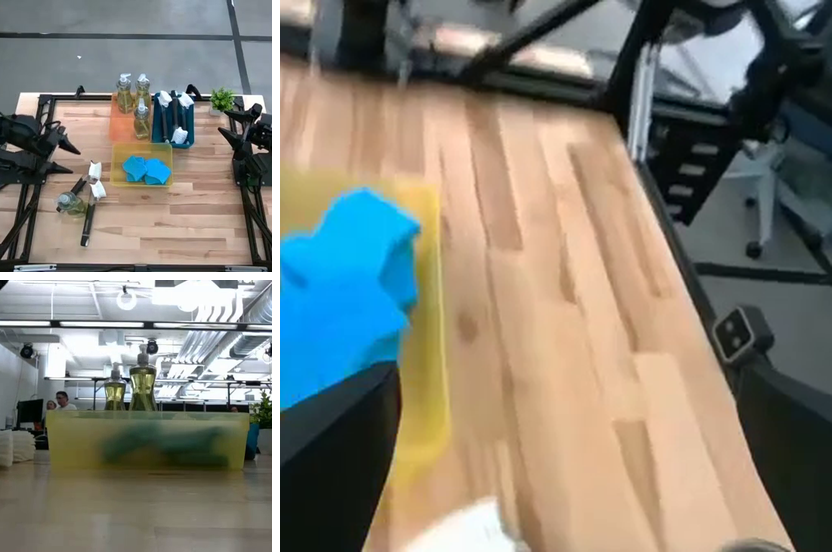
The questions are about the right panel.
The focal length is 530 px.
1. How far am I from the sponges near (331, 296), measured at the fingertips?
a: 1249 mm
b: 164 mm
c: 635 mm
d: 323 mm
d
